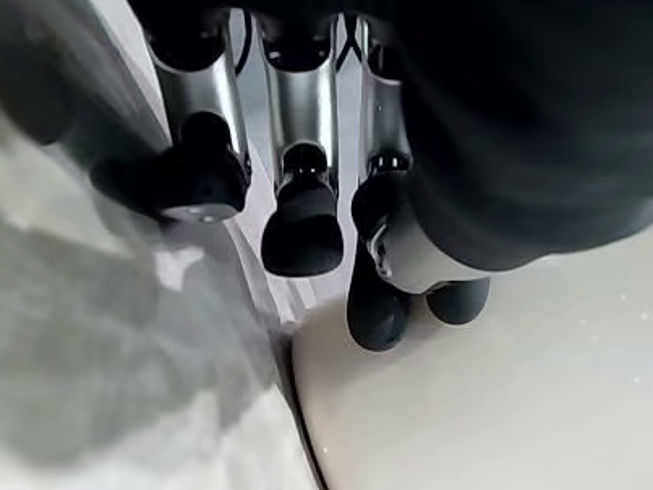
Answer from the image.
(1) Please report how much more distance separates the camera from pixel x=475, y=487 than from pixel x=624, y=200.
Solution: 6.9 cm
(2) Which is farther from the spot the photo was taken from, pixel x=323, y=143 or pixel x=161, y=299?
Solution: pixel x=323, y=143
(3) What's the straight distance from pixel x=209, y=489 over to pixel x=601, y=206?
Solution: 7.2 cm
